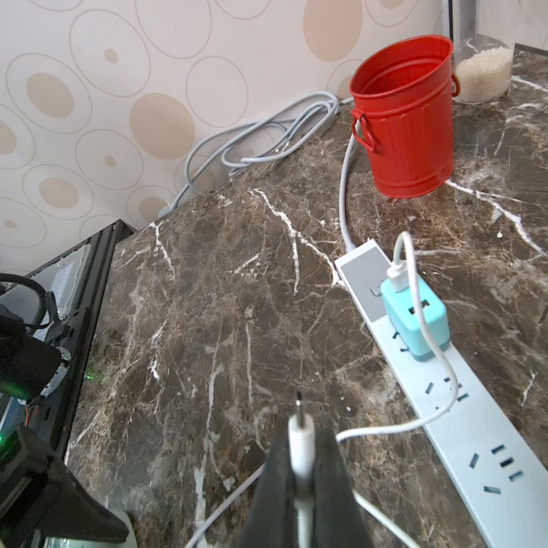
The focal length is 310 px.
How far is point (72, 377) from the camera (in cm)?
38.4
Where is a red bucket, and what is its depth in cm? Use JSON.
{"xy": [403, 158], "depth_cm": 31.2}
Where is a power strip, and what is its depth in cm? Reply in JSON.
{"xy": [522, 510], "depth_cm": 15.2}
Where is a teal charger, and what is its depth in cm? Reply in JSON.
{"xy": [397, 301], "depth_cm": 19.1}
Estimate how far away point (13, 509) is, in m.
0.169
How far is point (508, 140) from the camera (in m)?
0.341
